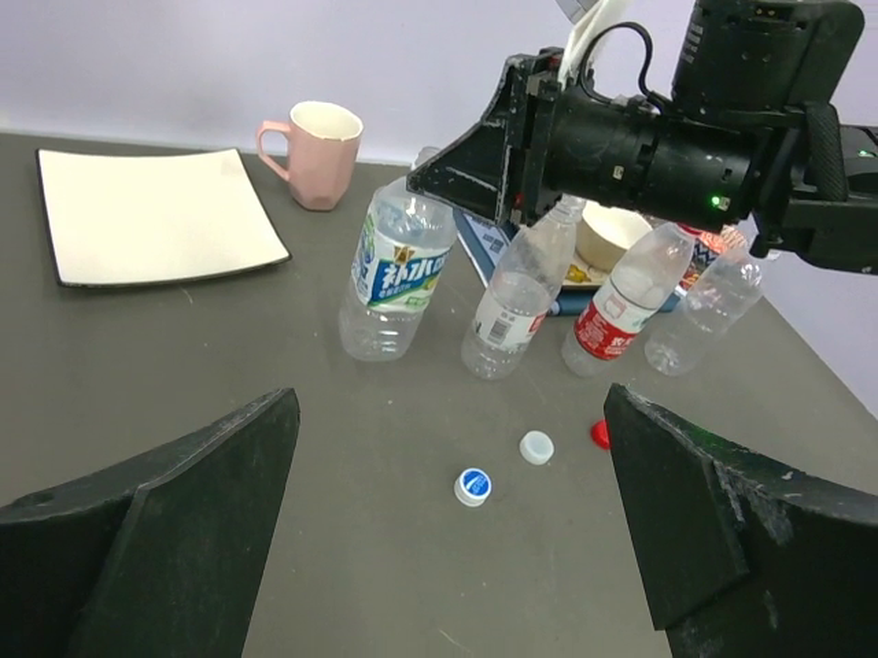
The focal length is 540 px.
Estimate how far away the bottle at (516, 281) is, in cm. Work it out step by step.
True size ~ 6.0 cm
Edges: (495, 271), (553, 299)
Size in the image = sqrt((553 - 495)**2 + (299 - 271)**2) = 64 px
Distance = focal length * true size / size in the image = 540 * 6.0 / 64 = 50.6 cm
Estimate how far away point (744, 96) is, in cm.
25.3
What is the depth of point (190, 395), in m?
0.47
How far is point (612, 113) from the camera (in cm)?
29.6
